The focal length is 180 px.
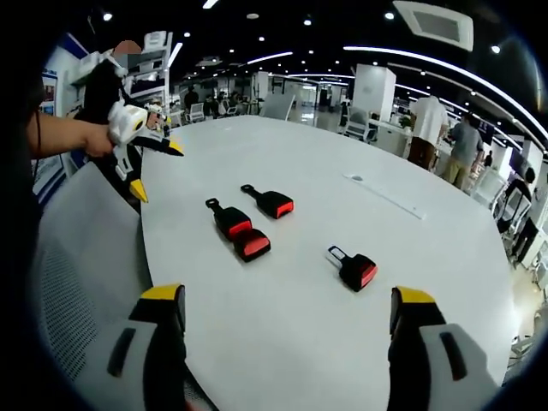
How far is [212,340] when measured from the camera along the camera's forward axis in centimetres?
16.9

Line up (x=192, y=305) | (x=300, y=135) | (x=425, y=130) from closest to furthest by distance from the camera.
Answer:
(x=192, y=305) < (x=300, y=135) < (x=425, y=130)

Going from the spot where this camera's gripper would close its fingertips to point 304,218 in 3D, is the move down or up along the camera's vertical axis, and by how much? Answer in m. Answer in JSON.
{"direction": "up", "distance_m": 0.043}

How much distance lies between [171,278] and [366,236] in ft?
1.187

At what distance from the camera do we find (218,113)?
5.146 metres

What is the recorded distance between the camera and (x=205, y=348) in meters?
0.157

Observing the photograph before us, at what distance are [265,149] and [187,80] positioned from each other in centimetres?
665.0

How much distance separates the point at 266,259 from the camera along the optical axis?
11.13 inches

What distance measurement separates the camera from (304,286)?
245 mm

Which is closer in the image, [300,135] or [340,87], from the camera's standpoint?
[300,135]

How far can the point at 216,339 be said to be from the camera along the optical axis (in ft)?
0.558

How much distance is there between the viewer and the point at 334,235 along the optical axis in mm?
334

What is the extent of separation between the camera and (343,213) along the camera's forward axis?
1.294 ft

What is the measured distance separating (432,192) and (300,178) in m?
0.561

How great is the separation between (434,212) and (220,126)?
57.36 inches

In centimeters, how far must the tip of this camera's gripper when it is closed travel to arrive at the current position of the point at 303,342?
11.4

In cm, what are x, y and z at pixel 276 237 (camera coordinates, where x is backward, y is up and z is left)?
(-32.6, -5.1, 0.5)

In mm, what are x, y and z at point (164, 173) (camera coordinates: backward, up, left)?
(-545, 129, 410)

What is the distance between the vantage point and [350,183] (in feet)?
1.712

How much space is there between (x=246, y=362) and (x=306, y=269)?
166 millimetres

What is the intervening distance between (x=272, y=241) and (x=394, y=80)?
589.7 cm

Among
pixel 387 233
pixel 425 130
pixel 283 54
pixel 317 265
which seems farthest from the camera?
pixel 283 54

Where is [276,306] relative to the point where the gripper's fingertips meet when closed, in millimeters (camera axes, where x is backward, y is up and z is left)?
(-91, -68, 9)

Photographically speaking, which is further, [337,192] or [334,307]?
[337,192]

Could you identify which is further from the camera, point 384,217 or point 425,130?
point 425,130

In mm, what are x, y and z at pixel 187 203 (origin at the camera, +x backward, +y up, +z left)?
(-400, 15, 225)

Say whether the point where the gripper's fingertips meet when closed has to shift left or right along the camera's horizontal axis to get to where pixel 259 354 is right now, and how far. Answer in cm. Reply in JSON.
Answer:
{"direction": "left", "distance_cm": 2.8}
